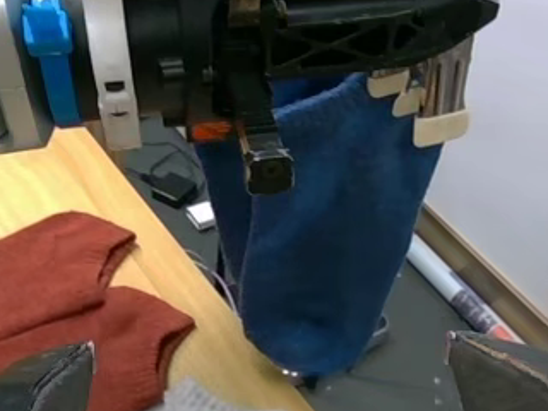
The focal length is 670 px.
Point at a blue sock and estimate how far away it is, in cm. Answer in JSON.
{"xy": [315, 250], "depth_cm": 32.9}
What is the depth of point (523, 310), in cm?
119.1
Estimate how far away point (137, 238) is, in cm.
47.8
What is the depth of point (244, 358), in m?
0.40
